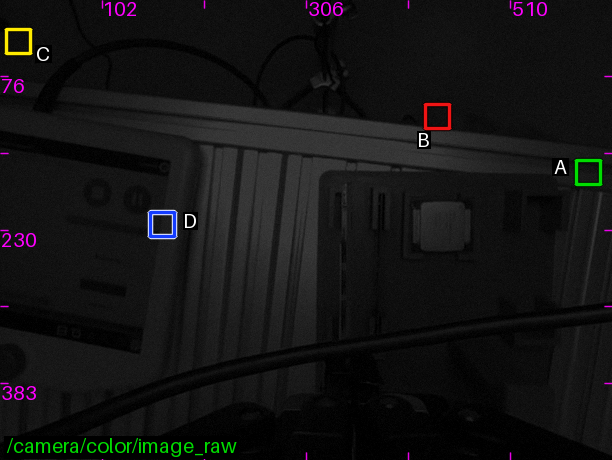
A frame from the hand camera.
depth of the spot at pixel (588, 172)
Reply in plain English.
The photo places the spot at pixel (588, 172) at a depth of 0.41 m.

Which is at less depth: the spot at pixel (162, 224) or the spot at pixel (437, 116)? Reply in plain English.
Measured from the camera, the closer of the spot at pixel (162, 224) and the spot at pixel (437, 116) is the spot at pixel (162, 224).

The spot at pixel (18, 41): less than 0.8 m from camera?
No.

